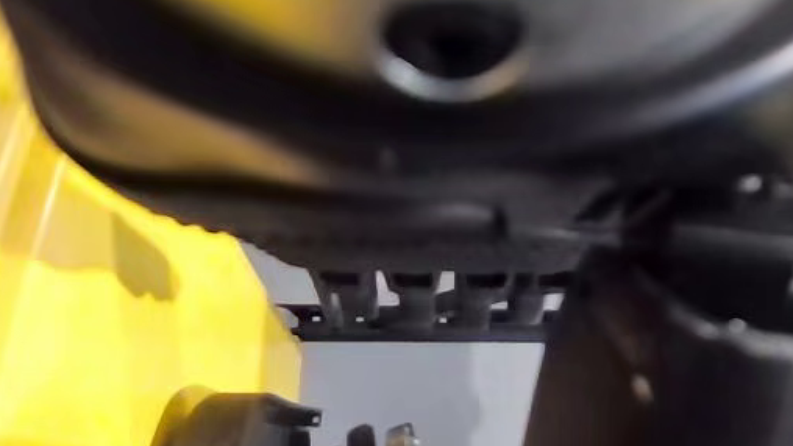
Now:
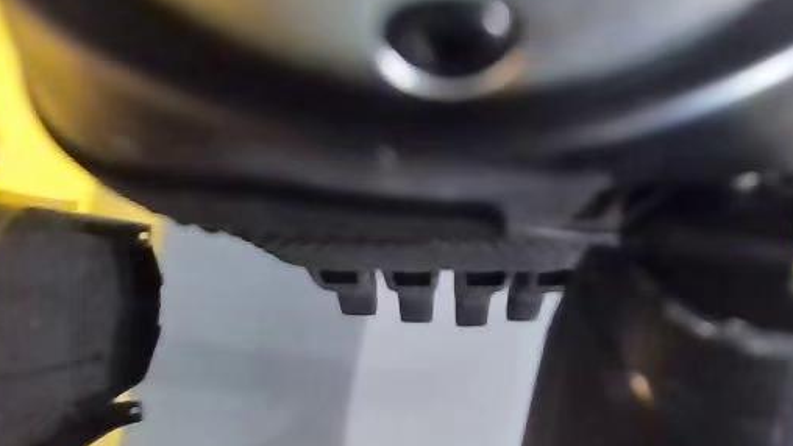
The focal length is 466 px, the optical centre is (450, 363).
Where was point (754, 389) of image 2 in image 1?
on the gripper
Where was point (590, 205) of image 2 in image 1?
on the gripper
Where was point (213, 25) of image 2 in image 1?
on the gripper
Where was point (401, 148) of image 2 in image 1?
on the gripper
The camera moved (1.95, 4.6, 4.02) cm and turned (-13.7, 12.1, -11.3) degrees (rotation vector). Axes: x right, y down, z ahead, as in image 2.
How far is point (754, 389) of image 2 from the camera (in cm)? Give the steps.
Same point in image 1: it moves with the camera, so can't triangulate
Depth ~ 4.5 cm
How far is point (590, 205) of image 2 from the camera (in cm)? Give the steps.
Same point in image 1: it moves with the camera, so can't triangulate
Depth ~ 5.4 cm
